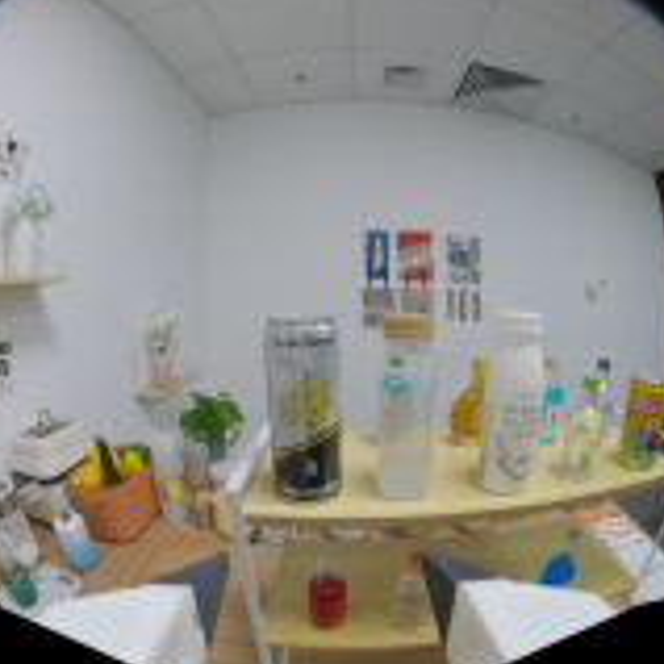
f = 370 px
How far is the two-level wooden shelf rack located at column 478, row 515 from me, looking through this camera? Roughly 23.9 cm from the viewpoint.
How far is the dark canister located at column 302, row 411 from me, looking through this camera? Roughly 25.2 cm from the viewpoint.
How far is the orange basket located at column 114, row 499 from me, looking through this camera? Roughly 58.0 cm from the viewpoint.
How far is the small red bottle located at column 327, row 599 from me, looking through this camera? Roughly 27.7 cm from the viewpoint.
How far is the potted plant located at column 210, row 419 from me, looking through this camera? Roughly 141.2 cm from the viewpoint.
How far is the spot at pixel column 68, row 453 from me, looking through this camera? Roughly 64.5 cm from the viewpoint.
